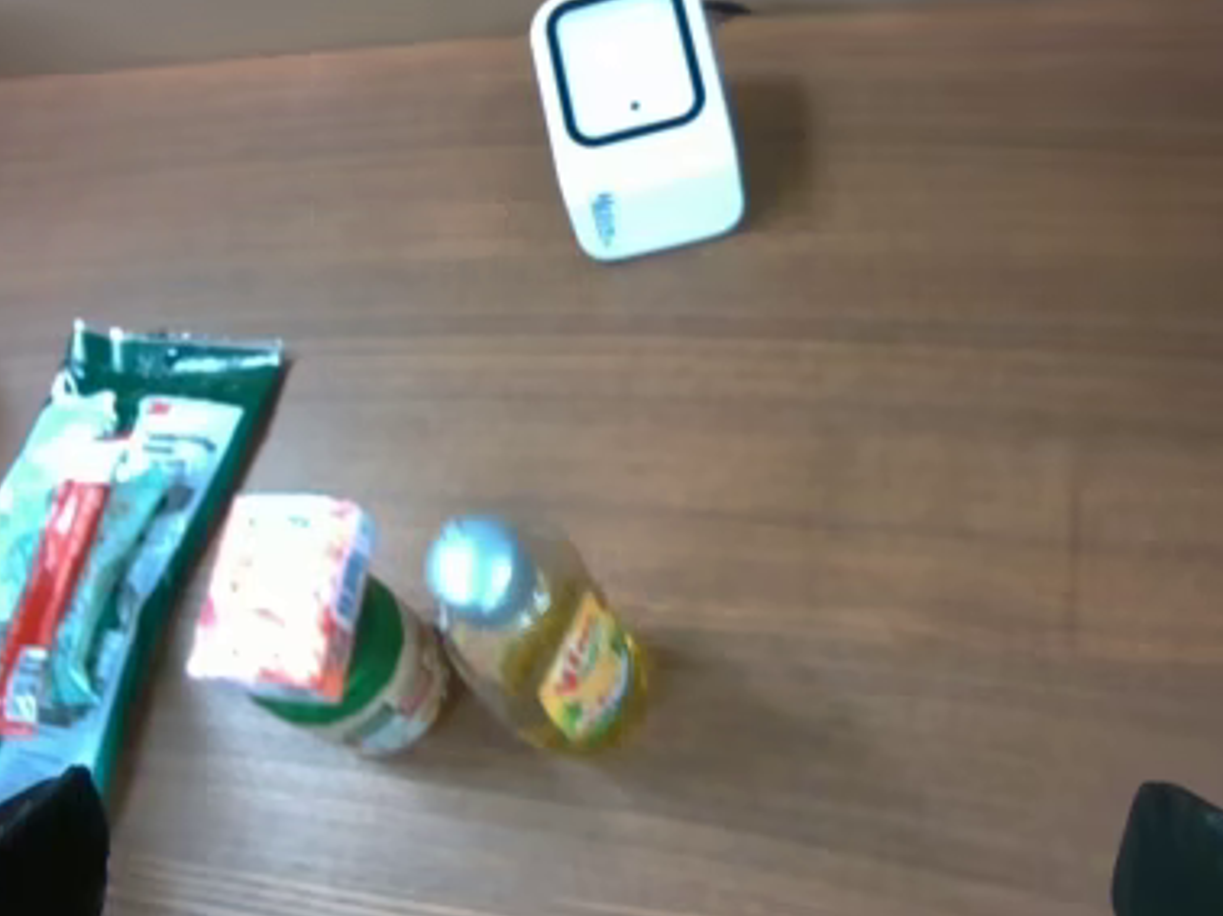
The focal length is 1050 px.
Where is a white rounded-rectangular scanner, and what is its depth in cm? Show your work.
Pixel: (616, 33)
Endpoints: (550, 132), (724, 93)
Apparent size = √((724 - 550)² + (132 - 93)²) = 178 px
Real size ≈ 9.0 cm
Distance from the camera = focal length × real size / apparent size = 1050 × 9.0 / 178 = 53.1 cm
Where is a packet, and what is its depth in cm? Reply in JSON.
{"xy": [21, 678], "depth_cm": 47.1}
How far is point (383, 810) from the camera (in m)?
0.456
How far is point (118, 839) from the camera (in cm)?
47.6
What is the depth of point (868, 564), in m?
0.463
